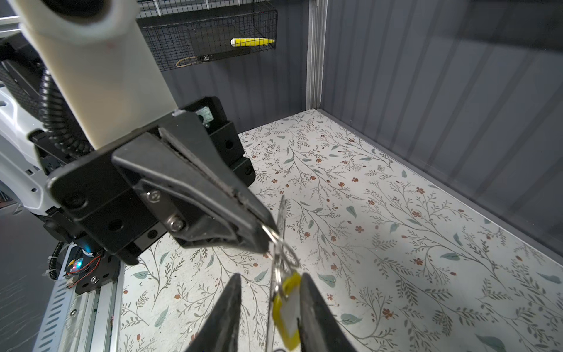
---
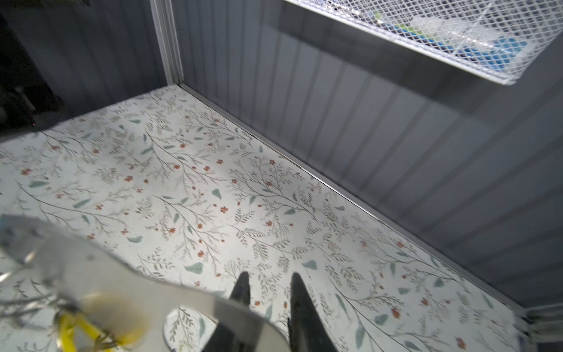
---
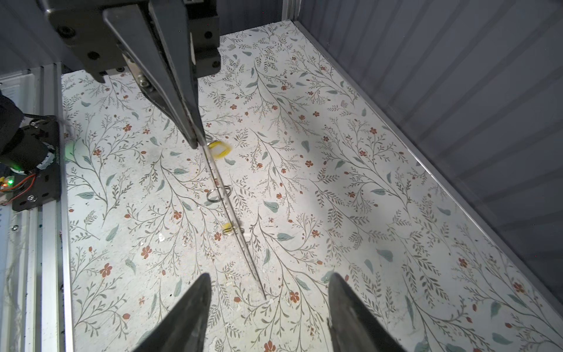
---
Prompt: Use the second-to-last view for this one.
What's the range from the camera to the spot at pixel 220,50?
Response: The camera is 23.7 inches from the spot at pixel 220,50.

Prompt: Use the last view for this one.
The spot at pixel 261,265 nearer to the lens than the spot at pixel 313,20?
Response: Yes

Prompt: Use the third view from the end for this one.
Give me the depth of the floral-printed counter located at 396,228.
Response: About 16.2 inches.

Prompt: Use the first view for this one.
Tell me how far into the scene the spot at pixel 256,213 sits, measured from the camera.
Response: That's 2.8 inches.

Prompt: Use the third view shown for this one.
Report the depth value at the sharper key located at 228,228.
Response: Close to 14.6 inches.

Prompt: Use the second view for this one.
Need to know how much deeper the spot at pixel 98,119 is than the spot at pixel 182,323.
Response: I'd say 10.1 inches.

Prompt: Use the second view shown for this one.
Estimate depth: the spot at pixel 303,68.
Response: Looks like 18.5 inches.

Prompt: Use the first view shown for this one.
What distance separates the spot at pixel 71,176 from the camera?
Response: 3.4 inches or so.

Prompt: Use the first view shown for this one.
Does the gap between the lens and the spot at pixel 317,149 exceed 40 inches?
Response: No

